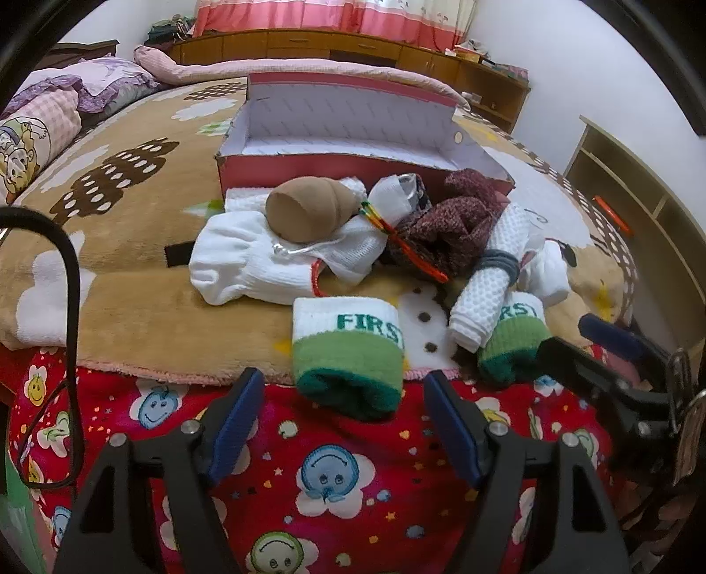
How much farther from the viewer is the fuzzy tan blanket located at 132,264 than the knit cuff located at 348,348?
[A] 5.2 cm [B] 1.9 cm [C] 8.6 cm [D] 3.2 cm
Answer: [A] 5.2 cm
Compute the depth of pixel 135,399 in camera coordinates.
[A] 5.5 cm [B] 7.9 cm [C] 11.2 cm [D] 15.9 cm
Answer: [C] 11.2 cm
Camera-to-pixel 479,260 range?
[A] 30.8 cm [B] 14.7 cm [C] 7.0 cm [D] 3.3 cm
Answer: [B] 14.7 cm
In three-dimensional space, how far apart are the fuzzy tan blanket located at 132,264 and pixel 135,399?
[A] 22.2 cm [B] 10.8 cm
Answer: [B] 10.8 cm
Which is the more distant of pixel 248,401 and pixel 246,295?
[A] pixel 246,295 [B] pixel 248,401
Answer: [A] pixel 246,295
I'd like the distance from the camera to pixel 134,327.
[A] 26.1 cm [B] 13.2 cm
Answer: [B] 13.2 cm
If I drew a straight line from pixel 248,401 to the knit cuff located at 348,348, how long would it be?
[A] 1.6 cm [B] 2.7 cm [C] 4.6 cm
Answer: [C] 4.6 cm
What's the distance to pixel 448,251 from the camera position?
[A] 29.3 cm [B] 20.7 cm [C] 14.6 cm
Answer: [C] 14.6 cm
